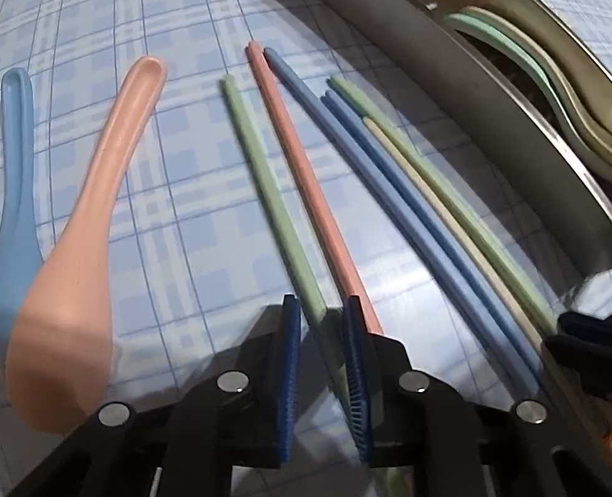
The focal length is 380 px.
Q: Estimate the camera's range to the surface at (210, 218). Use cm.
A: Close to 14 cm.
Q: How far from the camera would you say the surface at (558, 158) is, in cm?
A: Maybe 12 cm.
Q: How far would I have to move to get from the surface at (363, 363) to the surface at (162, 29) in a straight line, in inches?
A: About 7 in, straight-line.
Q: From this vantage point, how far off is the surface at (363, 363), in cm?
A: Its depth is about 9 cm.
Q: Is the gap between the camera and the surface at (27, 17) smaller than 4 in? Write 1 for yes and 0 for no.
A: 0
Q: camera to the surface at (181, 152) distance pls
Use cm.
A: Close to 14 cm.
